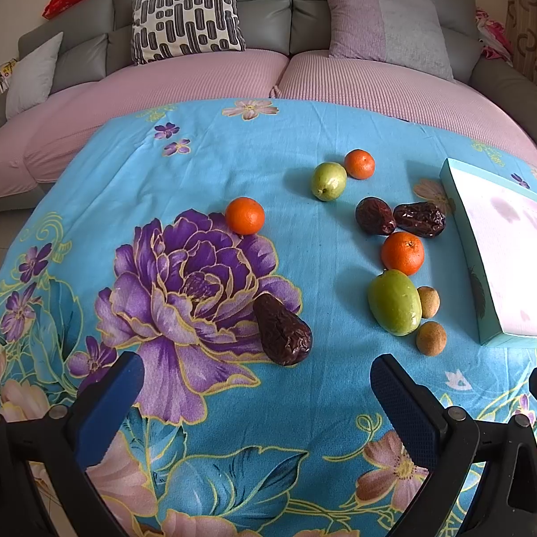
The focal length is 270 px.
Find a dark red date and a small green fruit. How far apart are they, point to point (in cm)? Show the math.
Dark red date: at (282, 330), depth ≈ 17.0 cm
Small green fruit: at (328, 180), depth ≈ 24.2 cm
Difference in the image plane ≈ 13.5 cm
Depth difference = 24.2 - 17.0 = 7.2 cm
Distance = sqrt(difference in the image plane^2 + depth difference^2) = sqrt(13.5^2 + 7.2^2) = 15.3 cm
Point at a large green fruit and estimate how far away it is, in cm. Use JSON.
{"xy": [393, 301], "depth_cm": 17.4}
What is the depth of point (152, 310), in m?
0.21
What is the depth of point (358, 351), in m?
0.18
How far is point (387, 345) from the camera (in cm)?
18.2
